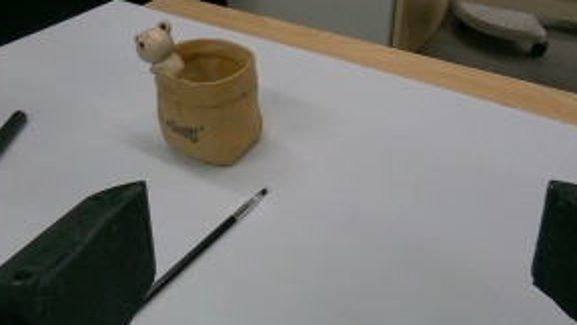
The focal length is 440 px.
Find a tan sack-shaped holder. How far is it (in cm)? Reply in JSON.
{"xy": [209, 107], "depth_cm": 31.3}
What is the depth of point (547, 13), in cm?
129.0
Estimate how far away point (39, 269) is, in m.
0.06
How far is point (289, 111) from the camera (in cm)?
40.9
